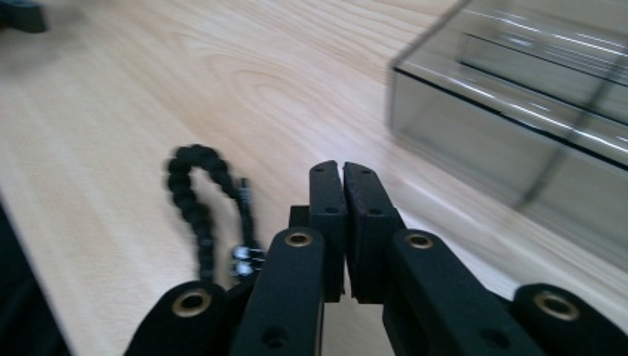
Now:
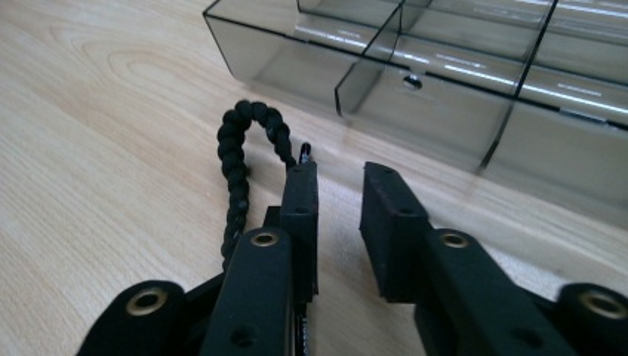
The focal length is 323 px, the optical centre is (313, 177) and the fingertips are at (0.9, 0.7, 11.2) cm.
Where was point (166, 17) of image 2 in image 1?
[295, 40]
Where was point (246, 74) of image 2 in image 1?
[398, 126]
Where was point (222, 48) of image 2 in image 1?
[394, 103]
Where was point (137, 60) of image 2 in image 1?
[264, 83]
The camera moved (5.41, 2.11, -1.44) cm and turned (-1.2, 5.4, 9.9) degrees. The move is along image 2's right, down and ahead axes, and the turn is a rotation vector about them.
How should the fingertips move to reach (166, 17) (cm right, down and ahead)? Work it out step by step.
Same point in image 1: (295, 40)
Lens distortion: small
Without the rotation = (295, 40) rotated by (1.2, -5.4, -9.9) degrees = (240, 38)
Disparity in x = 240 - 166 = 74 px
Pixels from centre = 240 - 313 = -73 px
Depth = (focal length * move right - pixels from centre * move ahead) / disparity = (323 * 5.41 - (-73) * (-1.44)) / 74 = (1747.43 - 105.12) / 74 = 1642.31 / 74 = 22.2 cm
Right of the camera = (x - centre x) * depth / focal length = (166 - 313) * 22.2 / 323 = -10.1 cm
Down from the camera = (y - centre y) * depth / focal length = (17 - 177) * 22.2 / 323 = -11.0 cm
From the fingertips = (right, down, depth) - fingertips = (-10.1, -11.0, 22.2) - (0.9, 0.7, 11.2) = (-11.0, -11.7, 11.0) cm
Between the fingers? no
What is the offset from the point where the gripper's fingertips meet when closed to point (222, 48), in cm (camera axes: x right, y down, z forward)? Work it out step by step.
Same point in image 1: (394, 103)
Lens distortion: small
Without the rotation = (394, 103) rotated by (1.2, -5.4, -9.9) degrees = (349, 87)
Disparity in x = 349 - 222 = 127 px
Pixels from centre = 349 - 313 = 36 px
Depth = (focal length * move right - pixels from centre * move ahead) / disparity = (323 * 5.41 - 36 * (-1.44)) / 127 = (1747.43 - (-51.84)) / 127 = 1799.27 / 127 = 14.2 cm
Right of the camera = (x - centre x) * depth / focal length = (222 - 313) * 14.2 / 323 = -4.0 cm
Down from the camera = (y - centre y) * depth / focal length = (48 - 177) * 14.2 / 323 = -5.7 cm
From the fingertips = (right, down, depth) - fingertips = (-4.0, -5.7, 14.2) - (0.9, 0.7, 11.2) = (-4.9, -6.4, 3.0) cm
Between the fingers? no
